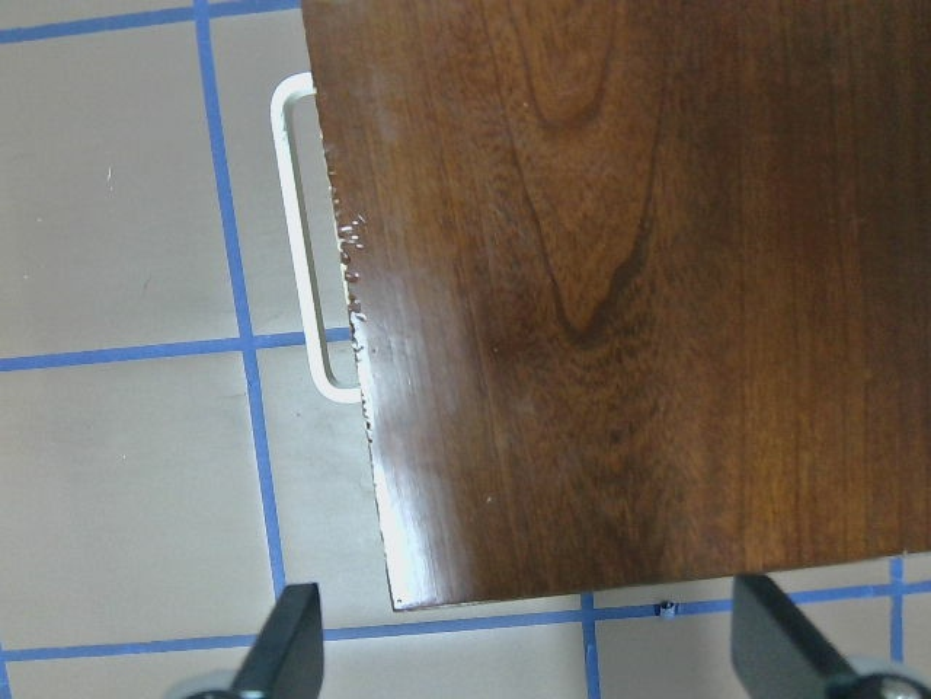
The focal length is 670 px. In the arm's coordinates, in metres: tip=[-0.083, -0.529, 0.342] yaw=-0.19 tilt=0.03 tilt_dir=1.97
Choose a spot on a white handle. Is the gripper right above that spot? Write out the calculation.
White handle: at (298, 86)
Where the gripper would land: (504, 453)
Gap right in the picture ≈ -0.098 m
Gap up in the picture ≈ 0.175 m
Picture right, in the arm's axes = (cos(yaw), sin(yaw)) = (cos(-0.19), sin(-0.19)) = (0.982, -0.189)
Picture up, in the arm's axes = (-sin(yaw), cos(yaw)) = (0.189, 0.982)
Move = gap right * picture right + gap up * picture up = -0.098 * (0.982, -0.189) + 0.175 * (0.189, 0.982) = (-0.063, 0.190) m
Target = tip + move = (-0.083, -0.529) + (-0.063, 0.190) = (-0.146, -0.339) m
Distance to move = sqrt((-0.063)^2 + 0.190^2) = 0.200 m
Lined up (within 0.02 m)? 0.200 >= 0.02, so no
